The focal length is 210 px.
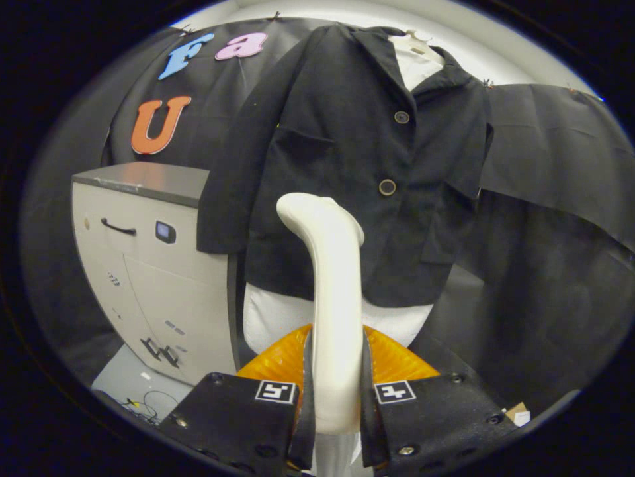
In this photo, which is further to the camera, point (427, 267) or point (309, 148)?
point (427, 267)

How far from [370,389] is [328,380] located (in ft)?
0.09

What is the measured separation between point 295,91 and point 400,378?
0.35 metres

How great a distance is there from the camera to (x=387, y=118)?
0.794 feet

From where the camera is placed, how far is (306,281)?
0.28 m

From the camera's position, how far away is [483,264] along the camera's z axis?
710 mm

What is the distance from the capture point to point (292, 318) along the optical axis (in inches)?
11.77

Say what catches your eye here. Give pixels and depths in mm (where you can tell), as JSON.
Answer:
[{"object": "pale cabinet", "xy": [156, 278]}, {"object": "dark jacket", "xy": [361, 165], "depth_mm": 257}, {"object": "garment steamer", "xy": [329, 291], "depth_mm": 119}]

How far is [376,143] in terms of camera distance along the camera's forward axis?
0.25 metres

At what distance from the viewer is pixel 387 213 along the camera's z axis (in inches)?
10.77

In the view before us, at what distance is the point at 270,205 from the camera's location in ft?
0.83

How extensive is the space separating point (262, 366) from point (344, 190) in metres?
0.24

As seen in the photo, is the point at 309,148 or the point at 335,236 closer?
the point at 335,236

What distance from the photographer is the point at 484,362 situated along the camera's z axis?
0.52 m

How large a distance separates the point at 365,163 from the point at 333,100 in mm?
115

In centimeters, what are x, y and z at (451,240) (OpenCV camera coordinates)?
(22.3, 0.3, 30.7)

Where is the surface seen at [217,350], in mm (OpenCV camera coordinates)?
(-252, 303, 402)

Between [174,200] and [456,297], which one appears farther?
[456,297]
